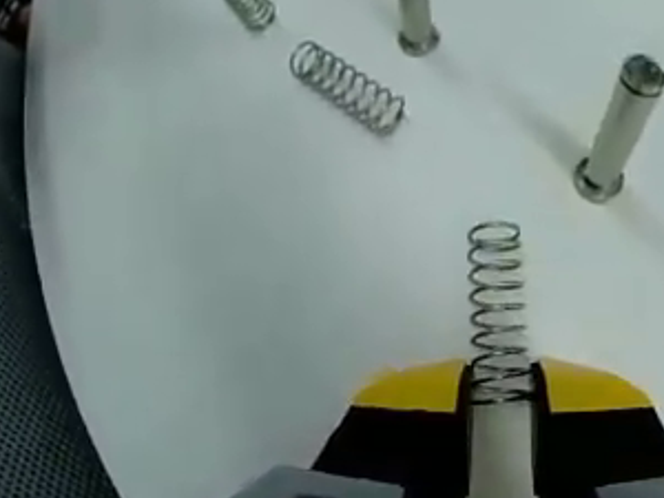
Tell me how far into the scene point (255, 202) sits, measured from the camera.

0.170 m.

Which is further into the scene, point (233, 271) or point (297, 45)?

Farther: point (297, 45)

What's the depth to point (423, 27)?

It's roughly 0.163 m from the lens.

